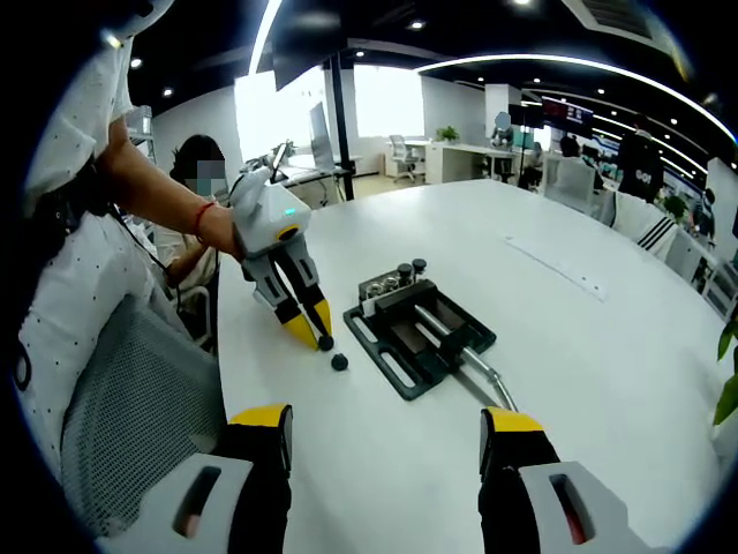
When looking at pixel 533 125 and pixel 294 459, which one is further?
pixel 533 125

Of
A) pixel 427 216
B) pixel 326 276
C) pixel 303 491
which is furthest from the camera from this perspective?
pixel 427 216

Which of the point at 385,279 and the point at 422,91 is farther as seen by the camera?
the point at 422,91

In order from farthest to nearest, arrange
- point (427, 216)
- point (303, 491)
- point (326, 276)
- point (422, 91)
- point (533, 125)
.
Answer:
point (422, 91), point (533, 125), point (427, 216), point (326, 276), point (303, 491)

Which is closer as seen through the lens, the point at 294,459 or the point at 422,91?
the point at 294,459

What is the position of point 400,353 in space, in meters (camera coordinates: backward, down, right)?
(-0.261, 0.066, 0.023)

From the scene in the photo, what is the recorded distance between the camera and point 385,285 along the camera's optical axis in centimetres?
29.3

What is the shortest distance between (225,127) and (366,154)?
2.754 m

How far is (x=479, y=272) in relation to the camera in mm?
390

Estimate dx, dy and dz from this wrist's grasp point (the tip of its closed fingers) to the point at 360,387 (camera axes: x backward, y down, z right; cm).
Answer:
(-11.4, 3.6, -2.4)

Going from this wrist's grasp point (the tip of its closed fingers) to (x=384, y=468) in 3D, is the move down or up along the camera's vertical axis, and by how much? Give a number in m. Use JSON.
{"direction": "down", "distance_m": 0.087}

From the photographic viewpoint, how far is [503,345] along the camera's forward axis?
26.5 centimetres

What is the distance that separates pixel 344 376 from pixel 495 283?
0.272m

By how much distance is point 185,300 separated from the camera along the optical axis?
0.727 m

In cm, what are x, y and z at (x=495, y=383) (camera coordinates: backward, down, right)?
(-19.8, 8.4, 10.7)

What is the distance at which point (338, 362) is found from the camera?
0.837ft

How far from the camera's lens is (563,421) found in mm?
173

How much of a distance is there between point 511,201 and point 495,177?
338.3 centimetres

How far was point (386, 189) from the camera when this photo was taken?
3638 millimetres

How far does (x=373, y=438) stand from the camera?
0.638 ft

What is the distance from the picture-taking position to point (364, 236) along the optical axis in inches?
20.80

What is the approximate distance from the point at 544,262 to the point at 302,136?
4391 mm

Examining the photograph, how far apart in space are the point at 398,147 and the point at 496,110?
8.232ft

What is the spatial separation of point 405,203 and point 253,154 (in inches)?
157.61

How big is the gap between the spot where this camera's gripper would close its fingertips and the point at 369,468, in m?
0.100

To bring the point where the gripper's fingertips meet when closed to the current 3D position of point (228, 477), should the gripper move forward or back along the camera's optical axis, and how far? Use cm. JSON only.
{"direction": "back", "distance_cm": 6.2}

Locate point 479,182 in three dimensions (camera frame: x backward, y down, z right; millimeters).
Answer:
(-957, -494, 447)
